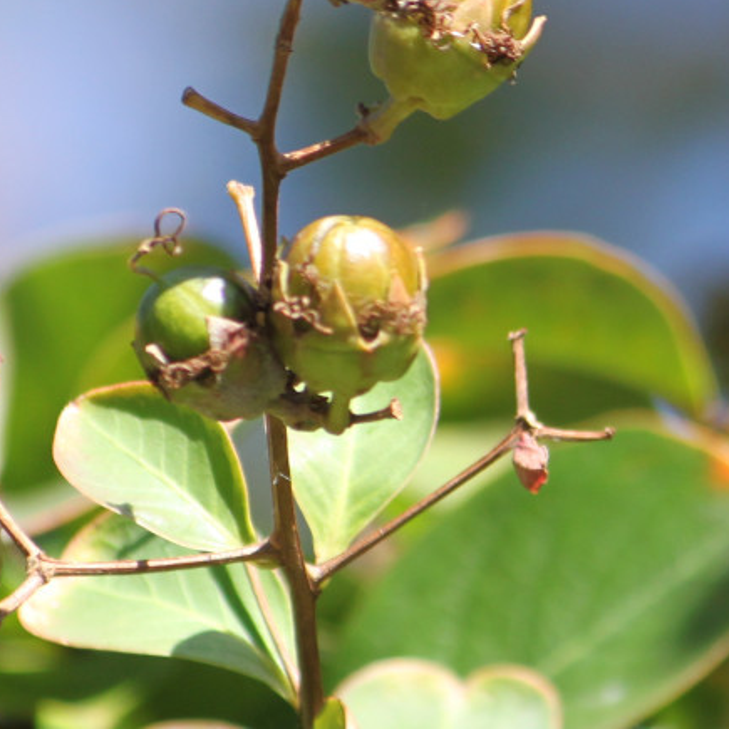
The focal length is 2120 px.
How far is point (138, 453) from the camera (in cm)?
14.6
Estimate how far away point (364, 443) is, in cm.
15.3
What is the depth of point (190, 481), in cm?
14.6
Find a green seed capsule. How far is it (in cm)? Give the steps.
Position in the image: (349, 307)
Edges: (336, 429), (357, 217)
Size in pixels = sqrt((357 - 336)**2 + (429 - 217)**2) = 213 px
Physical size ~ 1.3 cm
Depth = focal length * physical size / size in pixels = 2120 * 1.3 / 213 = 12.9 cm
